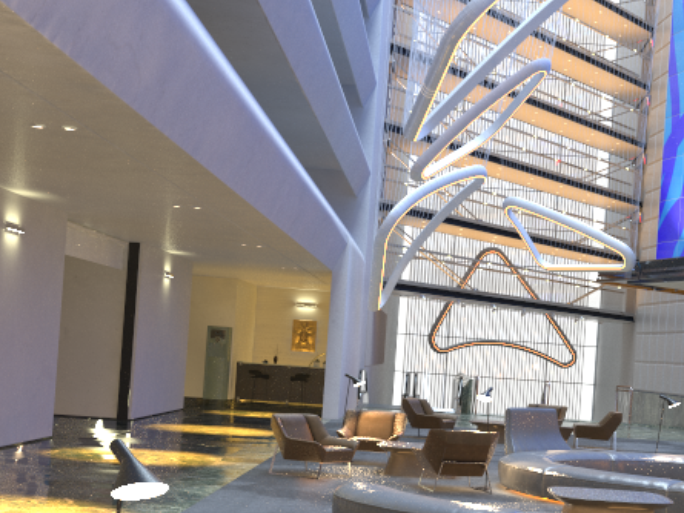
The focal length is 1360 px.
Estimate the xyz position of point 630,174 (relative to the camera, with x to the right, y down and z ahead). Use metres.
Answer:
(12.64, -3.61, 59.06)

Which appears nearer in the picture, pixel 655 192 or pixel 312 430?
pixel 312 430

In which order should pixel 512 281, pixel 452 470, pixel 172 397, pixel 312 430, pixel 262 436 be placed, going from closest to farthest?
pixel 452 470 → pixel 312 430 → pixel 262 436 → pixel 172 397 → pixel 512 281

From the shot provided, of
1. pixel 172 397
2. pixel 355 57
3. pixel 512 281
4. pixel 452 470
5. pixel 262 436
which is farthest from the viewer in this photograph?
pixel 512 281

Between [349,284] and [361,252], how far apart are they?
6.28 meters

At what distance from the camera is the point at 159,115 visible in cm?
1203

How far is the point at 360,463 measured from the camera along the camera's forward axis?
1975 cm

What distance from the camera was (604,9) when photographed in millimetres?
57246

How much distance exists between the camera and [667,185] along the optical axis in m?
40.7

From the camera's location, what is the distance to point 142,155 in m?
14.1

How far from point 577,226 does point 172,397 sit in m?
13.5

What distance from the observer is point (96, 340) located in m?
26.8

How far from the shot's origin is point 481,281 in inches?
1949

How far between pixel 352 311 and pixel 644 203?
2818cm

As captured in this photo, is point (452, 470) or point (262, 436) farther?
point (262, 436)

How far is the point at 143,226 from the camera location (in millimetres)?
23063

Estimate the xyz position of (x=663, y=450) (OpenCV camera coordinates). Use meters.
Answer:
(6.56, 3.97, 27.22)

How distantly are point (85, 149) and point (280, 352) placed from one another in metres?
29.8

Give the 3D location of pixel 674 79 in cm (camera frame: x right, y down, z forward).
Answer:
(1006, -539, 4097)

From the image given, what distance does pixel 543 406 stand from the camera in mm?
28402

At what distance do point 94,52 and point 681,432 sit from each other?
29.4m

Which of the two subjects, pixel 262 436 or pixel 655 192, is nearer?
pixel 262 436

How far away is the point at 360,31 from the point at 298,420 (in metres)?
16.6
